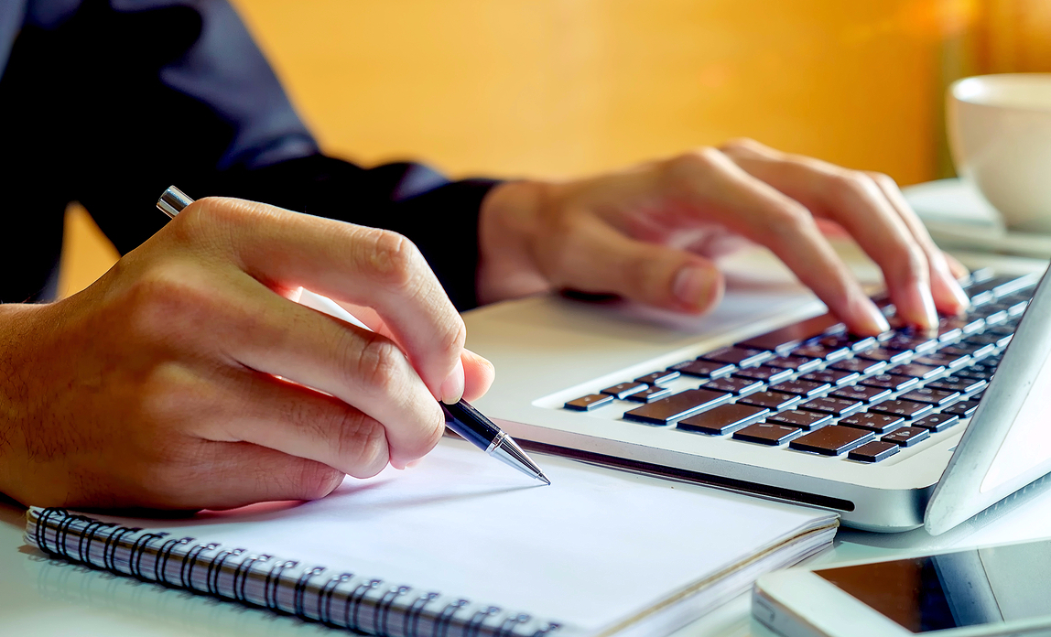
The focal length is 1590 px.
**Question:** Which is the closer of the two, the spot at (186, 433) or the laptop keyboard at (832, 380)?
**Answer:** spot at (186, 433)

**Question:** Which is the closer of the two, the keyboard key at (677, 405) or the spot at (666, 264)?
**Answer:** keyboard key at (677, 405)

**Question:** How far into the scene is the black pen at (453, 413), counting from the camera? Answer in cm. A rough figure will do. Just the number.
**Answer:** 48

